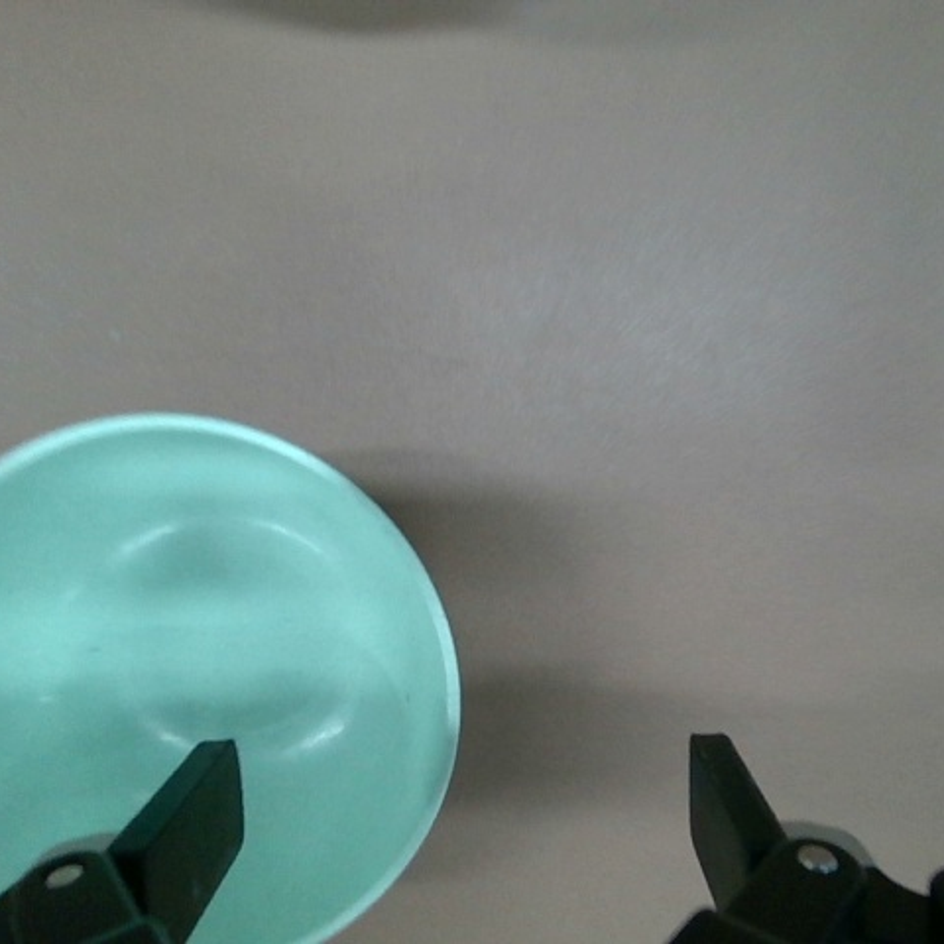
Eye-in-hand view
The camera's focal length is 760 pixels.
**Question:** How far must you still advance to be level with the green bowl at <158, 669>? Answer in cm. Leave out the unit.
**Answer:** 5.6

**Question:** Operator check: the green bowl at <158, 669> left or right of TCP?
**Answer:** left

